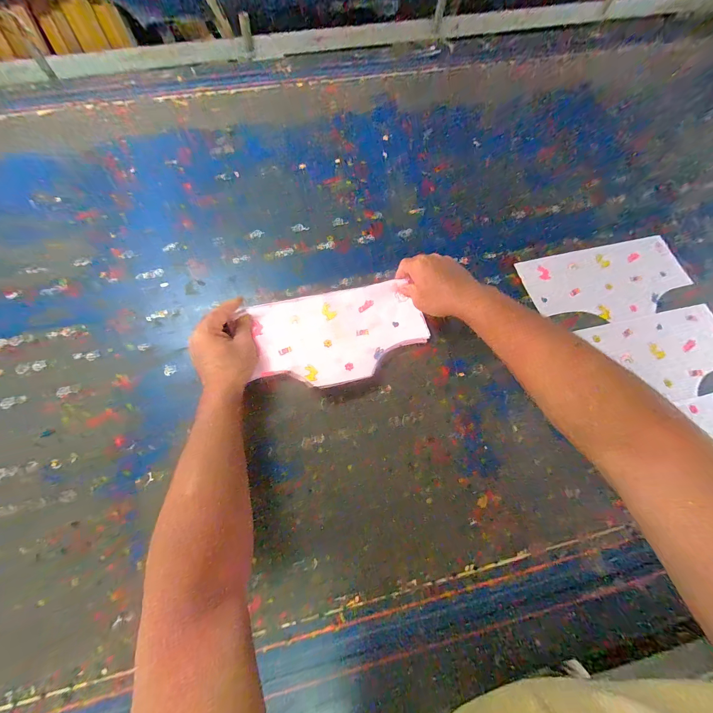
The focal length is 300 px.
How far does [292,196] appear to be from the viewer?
590 millimetres

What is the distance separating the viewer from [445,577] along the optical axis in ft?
1.287

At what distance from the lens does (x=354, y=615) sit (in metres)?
0.375

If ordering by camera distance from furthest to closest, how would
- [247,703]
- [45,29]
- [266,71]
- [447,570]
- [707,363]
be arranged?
[45,29], [266,71], [707,363], [447,570], [247,703]

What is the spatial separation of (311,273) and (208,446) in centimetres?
32.9

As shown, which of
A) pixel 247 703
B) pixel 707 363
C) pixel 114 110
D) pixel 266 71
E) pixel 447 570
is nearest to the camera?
pixel 247 703

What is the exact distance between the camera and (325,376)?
1.460 ft

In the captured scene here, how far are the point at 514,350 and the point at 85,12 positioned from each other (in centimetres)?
204.7

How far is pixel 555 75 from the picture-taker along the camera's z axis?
69.2 centimetres

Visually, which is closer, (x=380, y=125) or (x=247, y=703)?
(x=247, y=703)

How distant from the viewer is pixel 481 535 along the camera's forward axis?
41.0cm

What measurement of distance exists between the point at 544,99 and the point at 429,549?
910 mm

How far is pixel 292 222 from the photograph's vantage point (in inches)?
22.36

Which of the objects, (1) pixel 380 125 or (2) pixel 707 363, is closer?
(2) pixel 707 363

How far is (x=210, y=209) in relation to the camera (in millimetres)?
588

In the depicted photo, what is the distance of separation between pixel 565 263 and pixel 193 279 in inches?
26.47

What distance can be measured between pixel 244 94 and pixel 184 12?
918 mm

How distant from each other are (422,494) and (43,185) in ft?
2.953

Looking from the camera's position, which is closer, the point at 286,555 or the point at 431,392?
the point at 286,555

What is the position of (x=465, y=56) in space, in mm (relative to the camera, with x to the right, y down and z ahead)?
(270, -742, 746)

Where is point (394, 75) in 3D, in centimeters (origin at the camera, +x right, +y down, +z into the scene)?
(9.4, -69.3, 74.3)

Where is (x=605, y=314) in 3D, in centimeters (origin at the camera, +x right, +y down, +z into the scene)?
(43.1, -7.3, 52.2)

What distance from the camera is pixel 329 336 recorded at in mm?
482
